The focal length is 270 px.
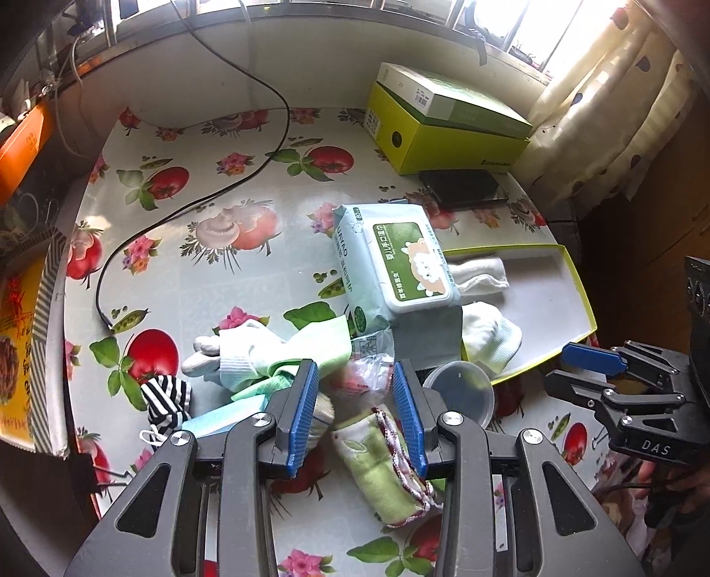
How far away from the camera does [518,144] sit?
0.373 meters

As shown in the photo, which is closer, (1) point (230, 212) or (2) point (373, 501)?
(2) point (373, 501)

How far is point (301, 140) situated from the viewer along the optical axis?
37.7 centimetres

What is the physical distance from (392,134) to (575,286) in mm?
383

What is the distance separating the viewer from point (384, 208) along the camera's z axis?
0.266 metres

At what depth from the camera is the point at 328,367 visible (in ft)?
0.648

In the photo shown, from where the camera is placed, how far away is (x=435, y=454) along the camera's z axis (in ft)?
0.225

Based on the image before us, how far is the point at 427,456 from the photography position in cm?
6.8

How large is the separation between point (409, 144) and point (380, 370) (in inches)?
11.79

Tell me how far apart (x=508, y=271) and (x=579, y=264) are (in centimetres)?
64.3

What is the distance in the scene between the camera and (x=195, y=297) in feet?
0.831

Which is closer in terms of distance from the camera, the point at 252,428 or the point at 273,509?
the point at 252,428

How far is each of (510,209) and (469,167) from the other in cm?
10.4

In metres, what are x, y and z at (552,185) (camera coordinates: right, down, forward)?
(0.451, -0.254, 0.458)

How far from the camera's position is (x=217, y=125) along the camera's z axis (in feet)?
1.187

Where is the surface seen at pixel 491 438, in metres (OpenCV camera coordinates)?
(0.045, 0.046, 0.072)

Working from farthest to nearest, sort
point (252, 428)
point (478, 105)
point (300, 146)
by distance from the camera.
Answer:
1. point (300, 146)
2. point (478, 105)
3. point (252, 428)

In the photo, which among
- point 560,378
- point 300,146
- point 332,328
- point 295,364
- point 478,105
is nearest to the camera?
point 560,378

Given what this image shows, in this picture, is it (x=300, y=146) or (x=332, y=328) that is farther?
(x=300, y=146)

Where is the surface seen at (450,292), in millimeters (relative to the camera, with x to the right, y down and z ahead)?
(86, -5, 232)

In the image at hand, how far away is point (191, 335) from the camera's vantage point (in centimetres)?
23.8

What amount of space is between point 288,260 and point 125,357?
21.6 cm

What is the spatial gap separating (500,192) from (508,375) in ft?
1.052
